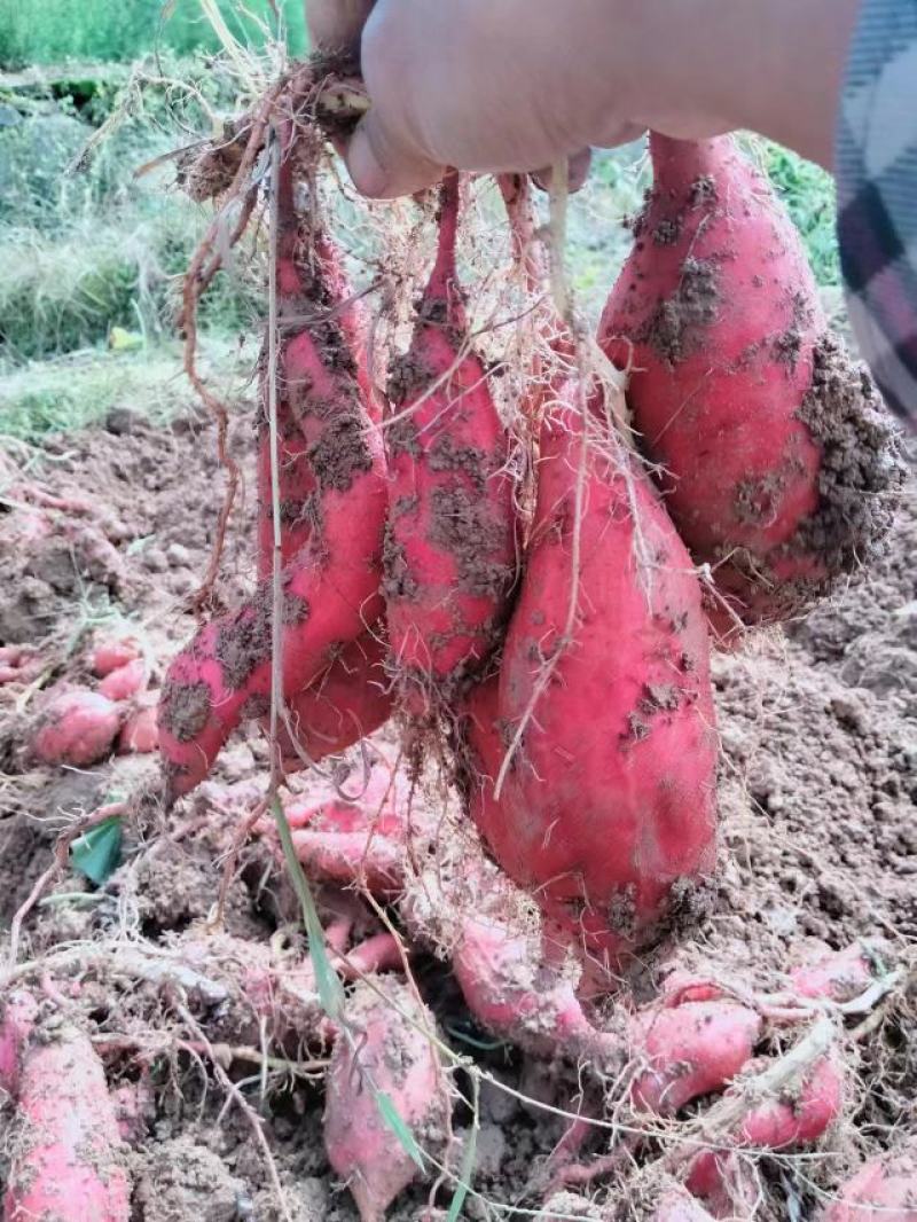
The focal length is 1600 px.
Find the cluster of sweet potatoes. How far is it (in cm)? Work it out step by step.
Pixel: (550, 577)
Edge pixels: (171, 797), (776, 204)
Size in the image = sqrt((776 - 171)^2 + (797 - 204)^2) = 847 px
Real size: about 26.0 cm
Depth = focal length * real size / size in the image = 1600 * 26.0 / 847 = 49.1 cm
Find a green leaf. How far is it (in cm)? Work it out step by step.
Pixel: (312, 923)
Edge pixels: (275, 796), (339, 1023)
Size in the image = sqrt((339 - 275)^2 + (1023 - 796)^2) = 236 px
Real size: about 7.3 cm
Depth = focal length * real size / size in the image = 1600 * 7.3 / 236 = 49.5 cm
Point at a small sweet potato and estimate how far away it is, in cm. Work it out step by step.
Pixel: (603, 704)
Edge pixels: (573, 391), (612, 968)
Size in the image = sqrt((612 - 573)^2 + (968 - 391)^2) = 578 px
Real size: about 17.4 cm
Depth = focal length * real size / size in the image = 1600 * 17.4 / 578 = 48.2 cm
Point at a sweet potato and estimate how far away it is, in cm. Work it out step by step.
Pixel: (315, 566)
Edge pixels: (194, 785), (326, 243)
Size in the image = sqrt((326 - 194)^2 + (785 - 243)^2) = 558 px
Real size: about 18.2 cm
Depth = focal length * real size / size in the image = 1600 * 18.2 / 558 = 52.2 cm
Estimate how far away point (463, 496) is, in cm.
48.6
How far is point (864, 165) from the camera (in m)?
0.35
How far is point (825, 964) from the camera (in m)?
0.63
